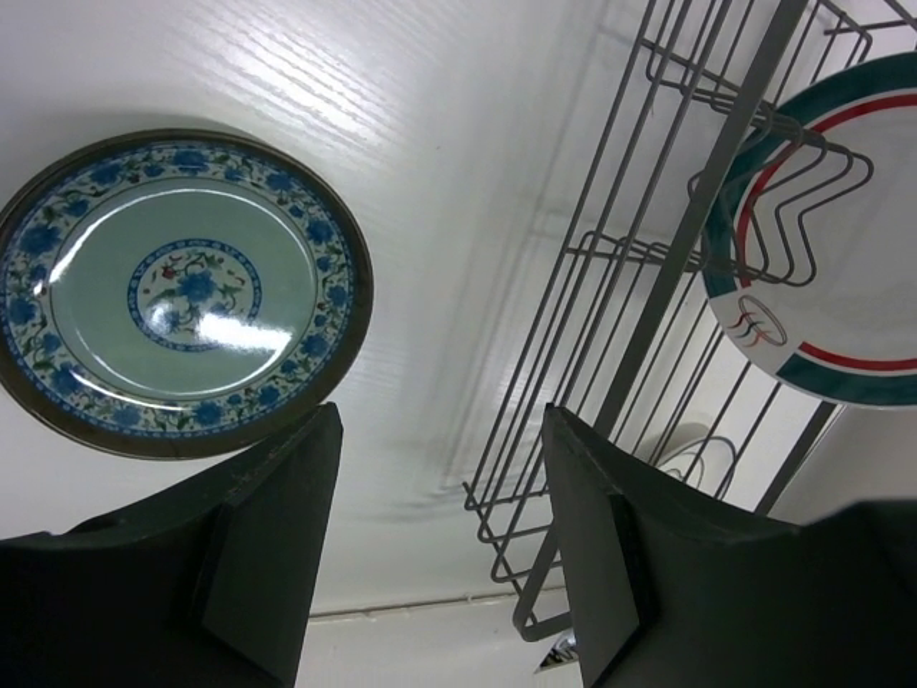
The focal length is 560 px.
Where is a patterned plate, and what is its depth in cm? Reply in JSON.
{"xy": [186, 278], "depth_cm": 23.9}
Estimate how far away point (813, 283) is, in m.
0.340
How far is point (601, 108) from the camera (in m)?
0.311
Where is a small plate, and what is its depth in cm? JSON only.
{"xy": [836, 336], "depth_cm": 34.1}
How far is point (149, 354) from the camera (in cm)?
24.6
